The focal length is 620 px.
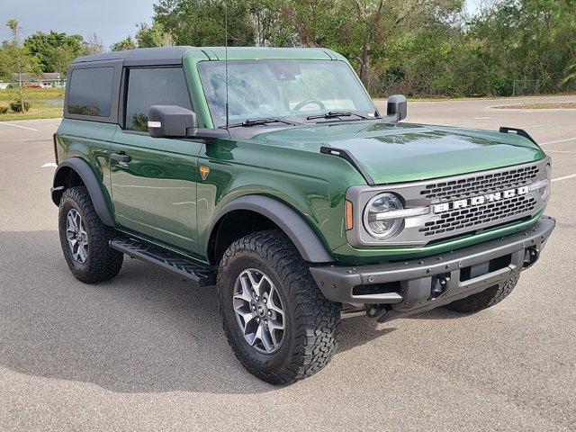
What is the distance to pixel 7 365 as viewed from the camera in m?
3.96

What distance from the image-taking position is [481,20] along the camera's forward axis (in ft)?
150

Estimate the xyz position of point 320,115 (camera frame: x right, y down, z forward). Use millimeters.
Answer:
(240, -732, 4555)

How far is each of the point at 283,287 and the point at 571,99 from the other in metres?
36.9

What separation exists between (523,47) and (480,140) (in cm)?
4396

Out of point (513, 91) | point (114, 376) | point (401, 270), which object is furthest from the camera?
point (513, 91)

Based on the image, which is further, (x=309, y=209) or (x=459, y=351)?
(x=459, y=351)

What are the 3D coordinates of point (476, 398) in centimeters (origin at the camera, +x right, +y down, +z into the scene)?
(103, 100, 342)

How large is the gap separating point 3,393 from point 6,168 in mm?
10897

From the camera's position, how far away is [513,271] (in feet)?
12.0

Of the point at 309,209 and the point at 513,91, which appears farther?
the point at 513,91

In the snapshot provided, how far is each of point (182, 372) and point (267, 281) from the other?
80 centimetres

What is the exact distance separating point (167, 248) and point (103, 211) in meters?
0.88

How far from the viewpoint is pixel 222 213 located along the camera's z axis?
3.79 meters

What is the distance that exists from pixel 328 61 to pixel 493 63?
4256 cm

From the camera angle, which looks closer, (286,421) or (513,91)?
(286,421)

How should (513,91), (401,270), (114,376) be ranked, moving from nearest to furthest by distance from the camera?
1. (401,270)
2. (114,376)
3. (513,91)

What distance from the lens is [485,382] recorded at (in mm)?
3590

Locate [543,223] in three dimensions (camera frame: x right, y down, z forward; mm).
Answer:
(1665, 50, 4074)

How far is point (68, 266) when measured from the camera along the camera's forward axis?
588 centimetres

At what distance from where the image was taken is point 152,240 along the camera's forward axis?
15.5 feet

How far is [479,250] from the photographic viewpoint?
11.4 feet

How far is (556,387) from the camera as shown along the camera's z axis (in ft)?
11.5
